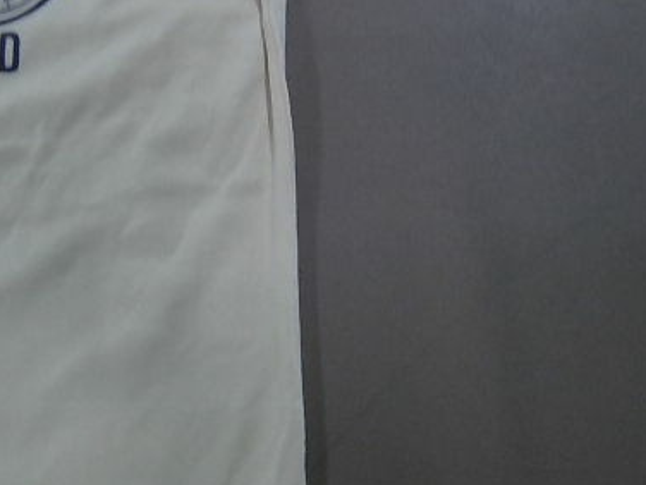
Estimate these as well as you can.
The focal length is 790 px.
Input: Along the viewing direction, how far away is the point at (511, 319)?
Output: 277 millimetres.
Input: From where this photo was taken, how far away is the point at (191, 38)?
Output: About 309 millimetres.
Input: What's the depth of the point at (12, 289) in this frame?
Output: I'd estimate 282 millimetres.
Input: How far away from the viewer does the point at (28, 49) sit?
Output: Estimated at 310 millimetres.
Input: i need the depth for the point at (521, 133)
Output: It's roughly 297 millimetres from the lens.
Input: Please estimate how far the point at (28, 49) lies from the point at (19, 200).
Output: It's about 64 millimetres.
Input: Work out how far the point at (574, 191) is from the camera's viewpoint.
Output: The point at (574, 191) sits about 290 millimetres away.
